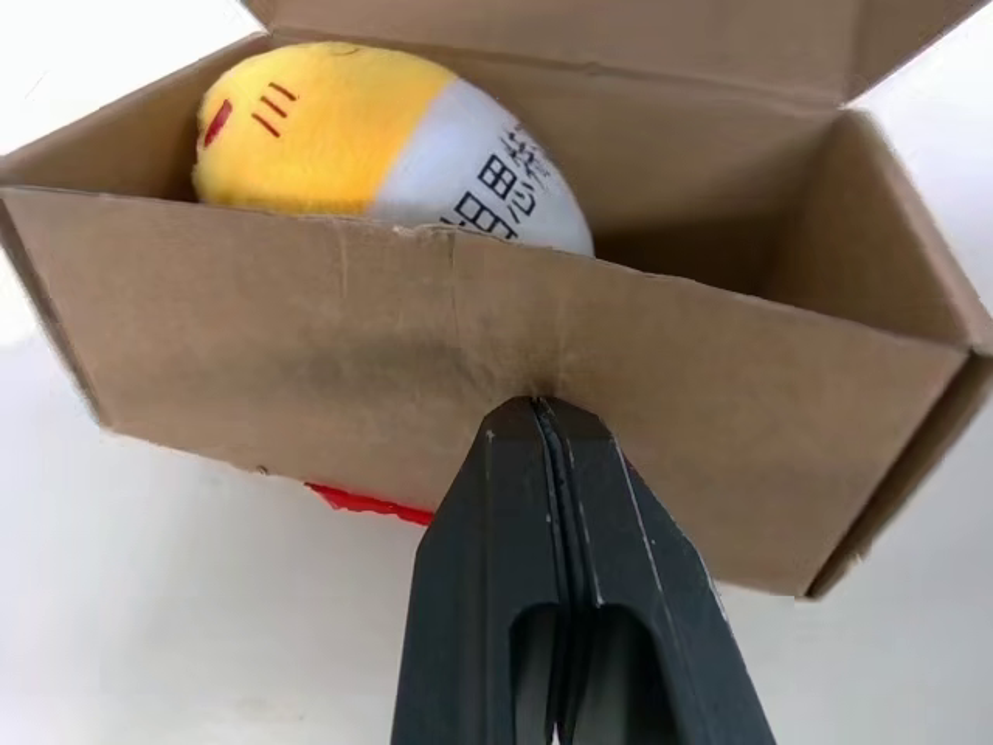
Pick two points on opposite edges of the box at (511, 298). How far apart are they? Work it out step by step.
Real size ≈ 16.2 cm
Edges: (34, 298), (976, 298)
Size in the image = 976 − 34 = 942 px
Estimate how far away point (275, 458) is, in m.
0.13
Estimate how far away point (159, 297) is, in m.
0.11
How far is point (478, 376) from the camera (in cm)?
9.9
